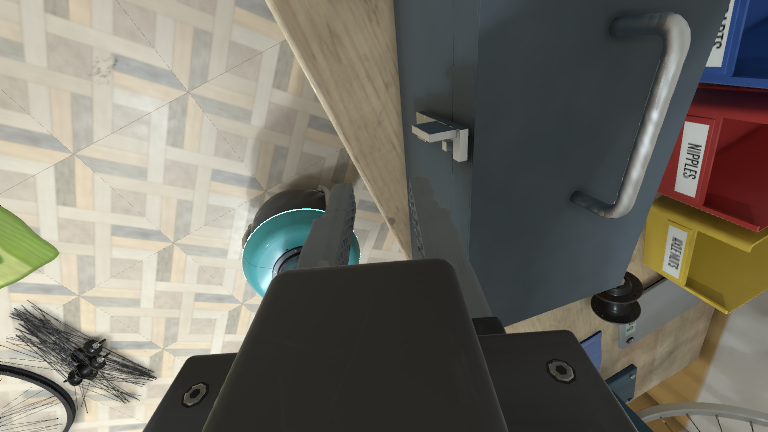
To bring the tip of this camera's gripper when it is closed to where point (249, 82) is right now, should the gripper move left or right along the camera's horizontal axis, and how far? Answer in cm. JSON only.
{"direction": "left", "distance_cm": 44.1}

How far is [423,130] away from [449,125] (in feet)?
0.058

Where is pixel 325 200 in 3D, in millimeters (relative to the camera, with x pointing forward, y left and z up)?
(1048, 204, 54)

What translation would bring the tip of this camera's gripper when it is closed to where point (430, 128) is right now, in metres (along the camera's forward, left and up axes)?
(0.019, -0.030, 0.042)

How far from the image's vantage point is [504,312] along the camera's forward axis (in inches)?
10.64

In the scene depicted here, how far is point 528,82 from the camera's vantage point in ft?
0.569

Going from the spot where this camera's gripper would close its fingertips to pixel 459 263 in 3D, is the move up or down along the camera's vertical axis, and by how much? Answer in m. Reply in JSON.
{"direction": "down", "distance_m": 0.028}

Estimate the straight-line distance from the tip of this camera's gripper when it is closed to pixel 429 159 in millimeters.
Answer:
97

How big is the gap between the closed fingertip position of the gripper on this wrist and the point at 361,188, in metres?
1.126

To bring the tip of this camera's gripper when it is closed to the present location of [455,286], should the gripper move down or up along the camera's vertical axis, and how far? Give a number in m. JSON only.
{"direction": "down", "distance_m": 0.023}

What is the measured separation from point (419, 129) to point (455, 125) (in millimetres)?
22

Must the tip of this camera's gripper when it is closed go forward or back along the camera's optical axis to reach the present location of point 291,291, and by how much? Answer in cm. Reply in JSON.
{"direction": "back", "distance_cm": 12.2}

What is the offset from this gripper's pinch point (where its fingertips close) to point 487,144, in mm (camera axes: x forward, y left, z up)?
(16, -64, 31)

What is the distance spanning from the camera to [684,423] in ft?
3.771

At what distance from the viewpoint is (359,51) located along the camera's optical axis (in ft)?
0.833

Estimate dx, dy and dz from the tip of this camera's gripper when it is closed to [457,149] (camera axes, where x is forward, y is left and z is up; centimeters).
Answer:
(1.7, -4.6, 2.8)

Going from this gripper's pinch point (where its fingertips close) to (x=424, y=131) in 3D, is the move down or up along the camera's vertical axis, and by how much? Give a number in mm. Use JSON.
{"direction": "up", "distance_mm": 39}

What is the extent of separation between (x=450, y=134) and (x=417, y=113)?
0.061 meters

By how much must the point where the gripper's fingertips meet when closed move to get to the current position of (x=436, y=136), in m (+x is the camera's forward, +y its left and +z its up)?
(0.010, -0.032, 0.034)

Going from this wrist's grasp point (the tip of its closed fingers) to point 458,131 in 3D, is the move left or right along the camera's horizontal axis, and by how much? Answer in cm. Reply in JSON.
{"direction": "right", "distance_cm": 4.5}
